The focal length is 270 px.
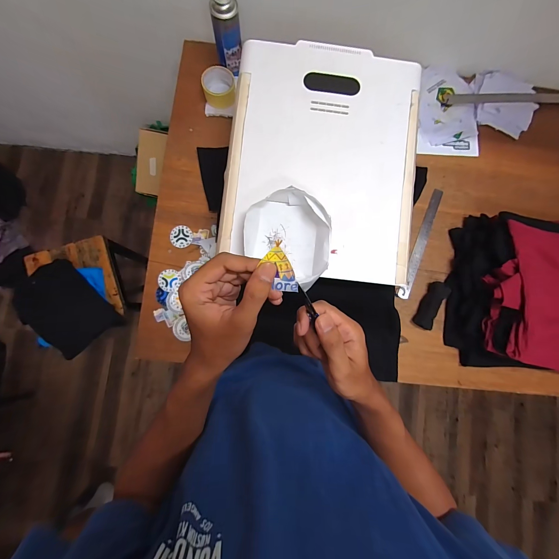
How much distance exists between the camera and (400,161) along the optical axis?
22.52 inches

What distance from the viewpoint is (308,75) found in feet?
1.902

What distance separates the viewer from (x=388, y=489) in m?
0.287

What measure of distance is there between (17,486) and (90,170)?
1.626m

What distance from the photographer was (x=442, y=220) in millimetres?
744

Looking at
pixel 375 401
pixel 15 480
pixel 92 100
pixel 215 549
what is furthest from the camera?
pixel 92 100

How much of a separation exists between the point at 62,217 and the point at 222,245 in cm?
147.9

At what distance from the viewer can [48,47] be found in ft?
4.342

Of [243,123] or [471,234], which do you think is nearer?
[243,123]

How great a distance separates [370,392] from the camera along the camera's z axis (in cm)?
30.4

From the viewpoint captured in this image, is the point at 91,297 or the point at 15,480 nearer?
the point at 91,297

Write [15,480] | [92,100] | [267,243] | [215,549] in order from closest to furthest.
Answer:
[215,549], [267,243], [15,480], [92,100]

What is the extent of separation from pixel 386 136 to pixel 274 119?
0.805ft

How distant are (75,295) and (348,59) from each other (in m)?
1.072

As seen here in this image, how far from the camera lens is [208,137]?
2.390 ft

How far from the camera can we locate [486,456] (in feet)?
4.891

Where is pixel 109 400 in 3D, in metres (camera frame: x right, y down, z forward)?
(-0.908, 0.645, 1.424)

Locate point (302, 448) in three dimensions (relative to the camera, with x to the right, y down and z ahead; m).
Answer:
(0.027, 0.198, 0.314)

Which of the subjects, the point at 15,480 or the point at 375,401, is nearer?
the point at 375,401

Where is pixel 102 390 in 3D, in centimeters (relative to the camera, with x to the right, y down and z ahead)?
(-93.1, 58.0, 140.2)

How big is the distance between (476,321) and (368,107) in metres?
0.569

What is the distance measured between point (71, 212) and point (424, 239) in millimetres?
1747

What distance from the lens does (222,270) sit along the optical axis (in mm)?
243
